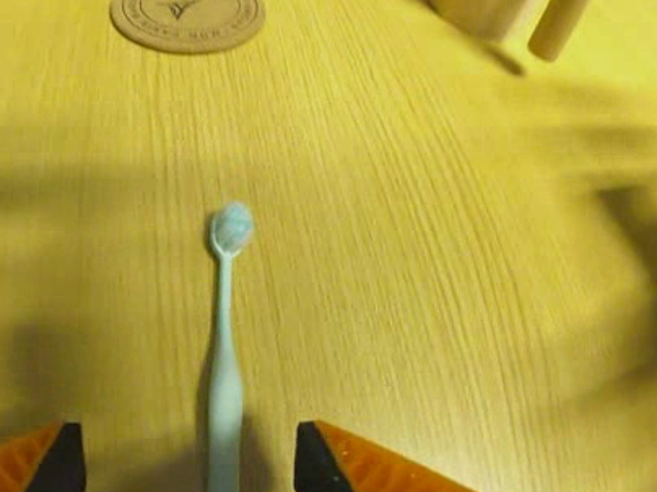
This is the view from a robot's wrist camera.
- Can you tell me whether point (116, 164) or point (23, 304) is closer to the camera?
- Point (23, 304)
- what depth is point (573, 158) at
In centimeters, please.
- 27.6 cm
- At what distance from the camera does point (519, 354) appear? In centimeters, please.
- 20.7 cm
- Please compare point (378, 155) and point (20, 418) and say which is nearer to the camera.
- Point (20, 418)
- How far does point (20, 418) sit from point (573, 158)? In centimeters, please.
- 30.2 cm
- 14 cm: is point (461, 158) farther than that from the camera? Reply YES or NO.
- YES
